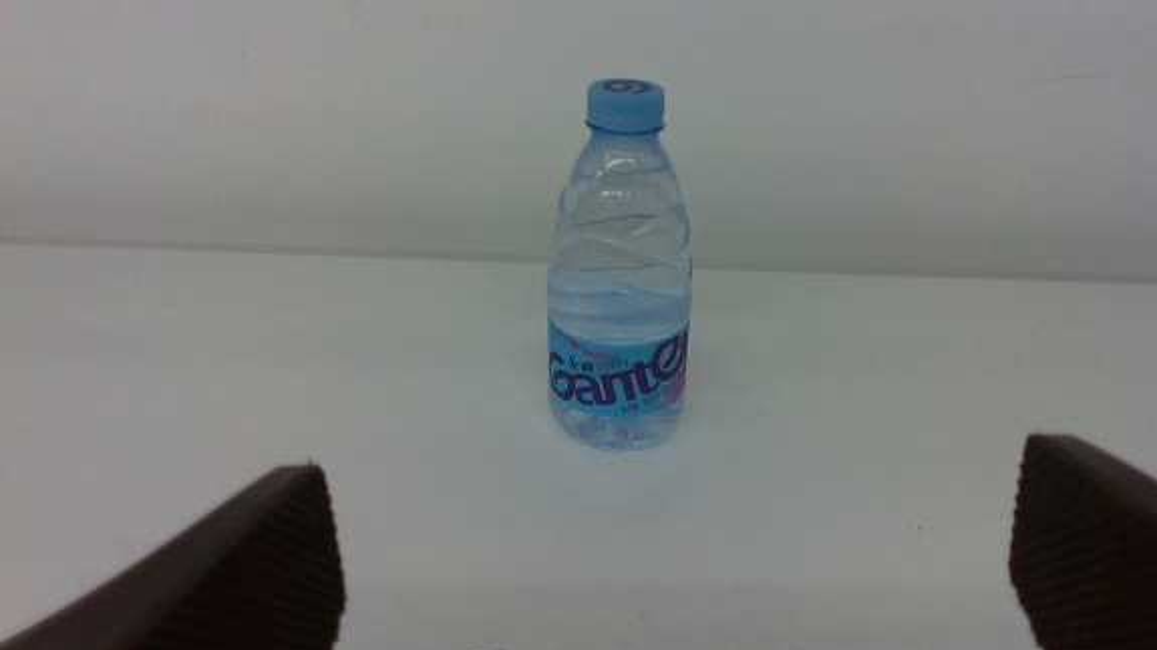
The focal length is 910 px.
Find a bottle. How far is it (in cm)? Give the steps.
Position in the image: (620, 266)
Edge pixels: (620, 79), (620, 449)
Size in pixels = 449 - 79 = 370 px
Actual size ~ 16.8 cm
Distance = focal length * actual size / size in pixels = 910 * 16.8 / 370 = 41.3 cm
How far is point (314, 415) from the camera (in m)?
0.449
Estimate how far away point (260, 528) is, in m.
0.098
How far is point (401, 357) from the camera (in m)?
0.502
